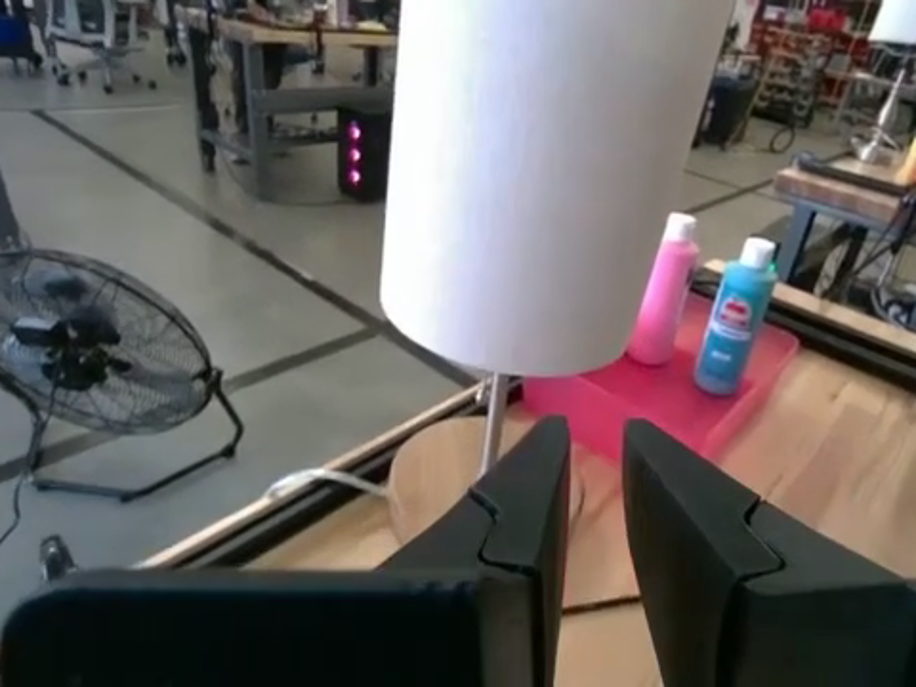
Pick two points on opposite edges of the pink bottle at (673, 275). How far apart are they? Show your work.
Physical size: about 16.4 cm
Edges: (646, 362), (692, 217)
Size in pixels = sqrt((692 - 646)^2 + (362 - 217)^2) = 152 px
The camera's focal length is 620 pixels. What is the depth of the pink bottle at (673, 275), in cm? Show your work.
Depth = focal length * physical size / size in pixels = 620 * 16.4 / 152 = 66.9 cm
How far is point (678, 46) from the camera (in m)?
0.26
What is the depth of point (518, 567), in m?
0.06
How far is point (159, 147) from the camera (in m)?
4.12
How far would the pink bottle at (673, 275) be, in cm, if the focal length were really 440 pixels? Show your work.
Depth = focal length * physical size / size in pixels = 440 * 16.4 / 152 = 47.5 cm
